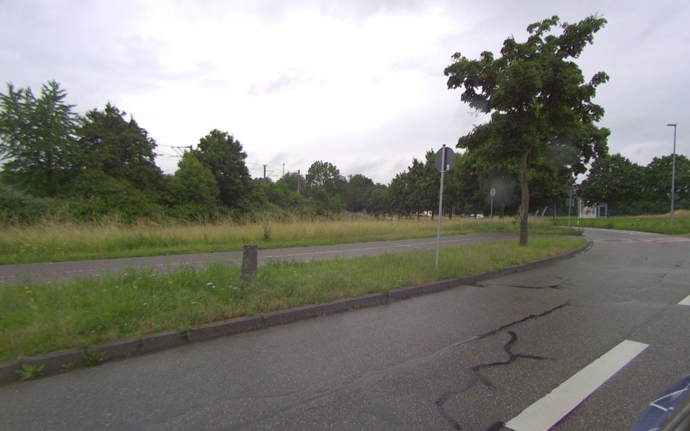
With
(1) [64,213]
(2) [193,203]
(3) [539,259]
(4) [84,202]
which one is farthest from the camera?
(2) [193,203]

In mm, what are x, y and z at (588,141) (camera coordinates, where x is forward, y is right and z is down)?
(31285, 19871, -5810)

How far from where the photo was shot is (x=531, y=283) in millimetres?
8651

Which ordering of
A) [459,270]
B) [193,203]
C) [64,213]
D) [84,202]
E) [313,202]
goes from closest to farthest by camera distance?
[459,270]
[64,213]
[84,202]
[193,203]
[313,202]

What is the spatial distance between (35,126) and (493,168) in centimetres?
3779

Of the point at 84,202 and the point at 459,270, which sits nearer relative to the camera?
the point at 459,270

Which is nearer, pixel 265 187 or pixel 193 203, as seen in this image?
pixel 193 203

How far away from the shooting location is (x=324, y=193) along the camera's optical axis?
79.9 m

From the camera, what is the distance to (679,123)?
3179 cm

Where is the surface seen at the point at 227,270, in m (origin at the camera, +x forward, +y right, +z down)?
(6.74, -2.03, 0.92)

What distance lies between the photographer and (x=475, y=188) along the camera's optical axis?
150ft

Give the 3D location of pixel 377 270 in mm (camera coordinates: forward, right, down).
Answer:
(8331, 702, 1140)

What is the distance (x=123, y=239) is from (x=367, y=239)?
8.84 m

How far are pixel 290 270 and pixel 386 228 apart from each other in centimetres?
1265

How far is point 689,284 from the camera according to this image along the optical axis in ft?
27.5

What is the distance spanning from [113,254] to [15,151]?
93.6 ft

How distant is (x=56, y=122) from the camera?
2956 centimetres

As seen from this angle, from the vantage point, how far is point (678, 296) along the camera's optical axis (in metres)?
7.11

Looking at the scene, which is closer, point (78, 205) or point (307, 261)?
point (307, 261)

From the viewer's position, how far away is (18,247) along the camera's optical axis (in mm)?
10079

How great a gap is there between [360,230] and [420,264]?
9.05m

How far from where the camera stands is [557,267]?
11344mm

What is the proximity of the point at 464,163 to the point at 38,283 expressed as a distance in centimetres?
4566
